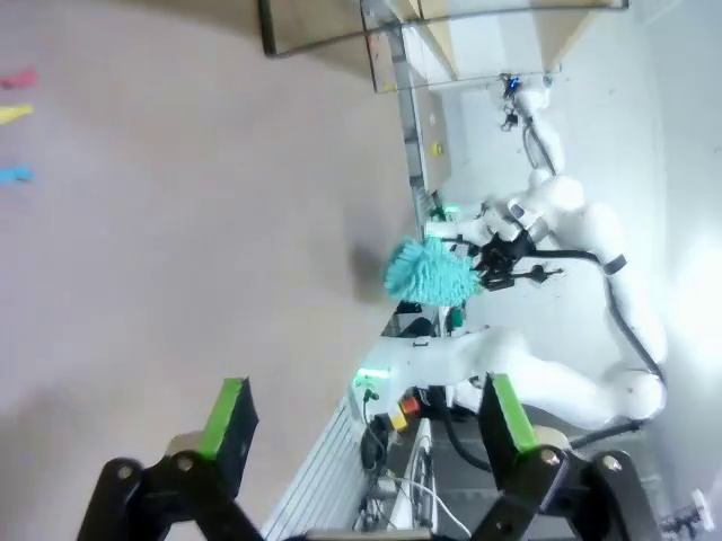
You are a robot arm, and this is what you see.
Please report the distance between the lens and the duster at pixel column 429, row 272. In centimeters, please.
60.6 cm

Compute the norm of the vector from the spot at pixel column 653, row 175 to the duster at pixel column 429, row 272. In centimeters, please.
380.3 cm

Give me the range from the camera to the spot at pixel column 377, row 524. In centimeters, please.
86.7 cm

